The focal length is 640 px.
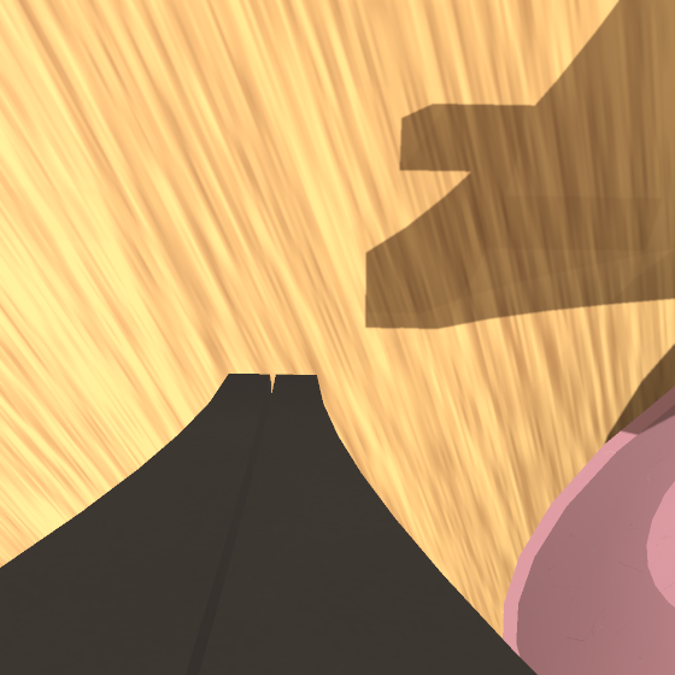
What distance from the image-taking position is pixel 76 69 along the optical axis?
0.324 feet

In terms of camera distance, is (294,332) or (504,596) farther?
(504,596)

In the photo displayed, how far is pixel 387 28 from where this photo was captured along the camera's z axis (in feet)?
0.31

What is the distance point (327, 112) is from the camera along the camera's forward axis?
102mm

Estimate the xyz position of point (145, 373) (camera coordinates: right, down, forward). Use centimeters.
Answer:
(-3.9, 0.7, 13.2)

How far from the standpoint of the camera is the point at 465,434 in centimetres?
14.1

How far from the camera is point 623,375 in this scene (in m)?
0.13

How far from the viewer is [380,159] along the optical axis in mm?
106

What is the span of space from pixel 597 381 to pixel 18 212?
0.12 metres

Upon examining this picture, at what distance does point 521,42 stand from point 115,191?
70 millimetres

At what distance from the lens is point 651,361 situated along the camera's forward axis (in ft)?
0.42

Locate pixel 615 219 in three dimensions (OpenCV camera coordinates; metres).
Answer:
(0.048, -0.020, 0.112)

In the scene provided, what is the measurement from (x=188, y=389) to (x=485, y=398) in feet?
0.20

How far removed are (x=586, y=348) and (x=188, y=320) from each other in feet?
0.26

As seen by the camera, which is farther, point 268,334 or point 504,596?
point 504,596

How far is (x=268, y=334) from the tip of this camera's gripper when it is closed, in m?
0.02

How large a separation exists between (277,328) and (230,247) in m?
0.02

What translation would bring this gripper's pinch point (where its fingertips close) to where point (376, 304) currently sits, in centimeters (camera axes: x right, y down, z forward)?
(1.8, -1.8, 1.6)

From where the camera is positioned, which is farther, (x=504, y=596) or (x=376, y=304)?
(x=504, y=596)

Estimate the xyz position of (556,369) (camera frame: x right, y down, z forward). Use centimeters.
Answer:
(4.4, 0.6, 13.0)

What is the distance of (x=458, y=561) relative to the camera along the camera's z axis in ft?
0.54

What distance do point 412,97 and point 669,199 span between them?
0.157 ft

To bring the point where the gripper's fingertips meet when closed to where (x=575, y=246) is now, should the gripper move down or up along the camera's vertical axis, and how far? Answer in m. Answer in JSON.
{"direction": "up", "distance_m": 0.028}

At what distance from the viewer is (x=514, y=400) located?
0.14m
